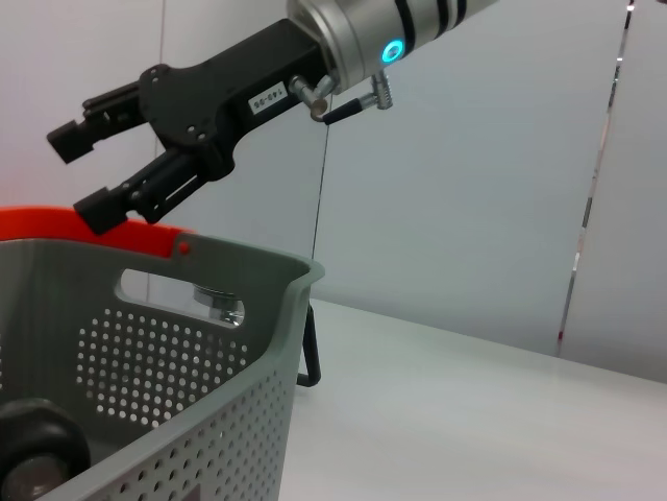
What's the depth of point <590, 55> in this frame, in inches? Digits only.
33.5
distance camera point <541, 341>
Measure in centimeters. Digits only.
93.0
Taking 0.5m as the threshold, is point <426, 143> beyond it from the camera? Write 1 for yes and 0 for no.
1
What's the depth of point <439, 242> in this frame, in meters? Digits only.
0.954
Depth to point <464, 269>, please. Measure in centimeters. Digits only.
94.9
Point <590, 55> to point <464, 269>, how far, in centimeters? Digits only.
33.5
